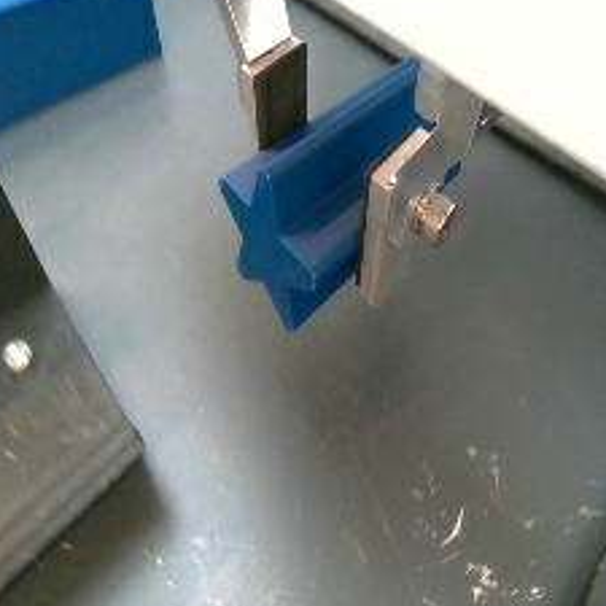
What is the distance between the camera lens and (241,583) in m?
0.14

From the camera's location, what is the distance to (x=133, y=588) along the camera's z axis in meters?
0.14

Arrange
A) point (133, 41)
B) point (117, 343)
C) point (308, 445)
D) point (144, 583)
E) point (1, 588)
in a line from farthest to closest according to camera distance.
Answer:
point (133, 41) > point (117, 343) > point (308, 445) > point (144, 583) > point (1, 588)

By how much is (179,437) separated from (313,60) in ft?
0.76

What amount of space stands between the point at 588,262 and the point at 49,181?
300 mm

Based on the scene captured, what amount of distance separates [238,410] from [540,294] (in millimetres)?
153

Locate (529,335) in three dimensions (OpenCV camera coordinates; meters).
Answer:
(0.106, 0.011, 0.195)

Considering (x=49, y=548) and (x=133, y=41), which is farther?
(x=133, y=41)

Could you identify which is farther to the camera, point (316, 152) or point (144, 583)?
point (144, 583)

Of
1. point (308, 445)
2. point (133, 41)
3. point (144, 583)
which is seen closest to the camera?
point (144, 583)

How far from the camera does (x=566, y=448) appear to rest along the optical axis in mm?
169

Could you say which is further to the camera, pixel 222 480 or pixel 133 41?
pixel 133 41

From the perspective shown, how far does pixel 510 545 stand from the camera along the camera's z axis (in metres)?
0.15

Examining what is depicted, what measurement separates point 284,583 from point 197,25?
316 millimetres

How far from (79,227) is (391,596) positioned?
20.2 centimetres

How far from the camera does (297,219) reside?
0.400 feet

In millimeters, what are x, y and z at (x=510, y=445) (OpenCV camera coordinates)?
(85, 44, 169)

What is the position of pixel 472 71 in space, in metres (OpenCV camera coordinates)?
(0.027, -0.027, 0.065)

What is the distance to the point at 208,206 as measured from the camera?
23.5cm

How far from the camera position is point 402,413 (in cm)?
17.6

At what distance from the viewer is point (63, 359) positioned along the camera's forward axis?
6.99 inches

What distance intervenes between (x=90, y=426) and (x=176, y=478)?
37 mm

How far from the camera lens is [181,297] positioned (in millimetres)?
203
